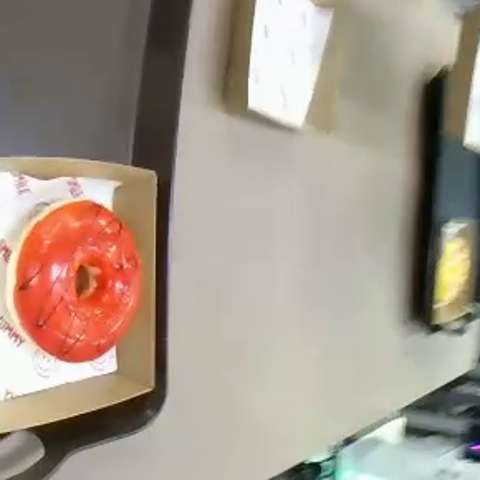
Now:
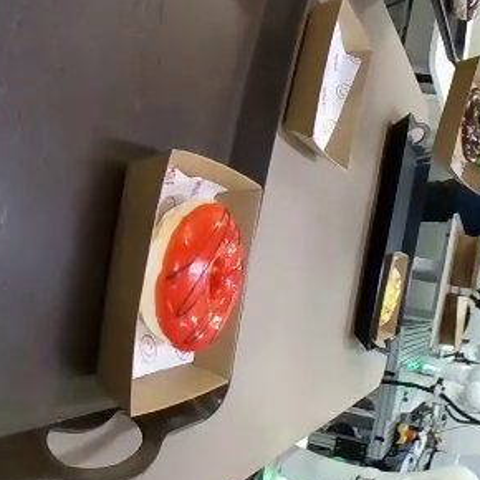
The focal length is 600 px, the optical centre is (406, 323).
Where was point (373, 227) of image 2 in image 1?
[419, 197]
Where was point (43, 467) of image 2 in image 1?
out of view
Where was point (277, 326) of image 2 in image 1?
[269, 320]
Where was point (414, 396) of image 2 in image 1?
out of view
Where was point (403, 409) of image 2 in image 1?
out of view
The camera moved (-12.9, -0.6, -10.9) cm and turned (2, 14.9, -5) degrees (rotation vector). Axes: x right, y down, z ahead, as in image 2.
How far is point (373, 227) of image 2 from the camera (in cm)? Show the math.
Same point in image 1: (419, 197)
Lens distortion: small
With the camera's turn undone = (419, 197) rotated by (-2, -14.9, 5) degrees = (271, 210)
Parallax in x = 271 - 373 = -102 px
Pixels from centre = 271 - 406 = -135 px
Depth = (focal length · move right - pixels from centre · move ahead) / parallax = (600 · (-12.9) - (-135) · (-10.9)) / (-102) = (-7740 - 1471.5) / (-102) = -9211.5 / (-102) = 90.3 cm
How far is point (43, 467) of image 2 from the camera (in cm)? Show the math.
Same point in image 1: out of view, so can't triangulate
Depth by eye ≈ 25.1 cm
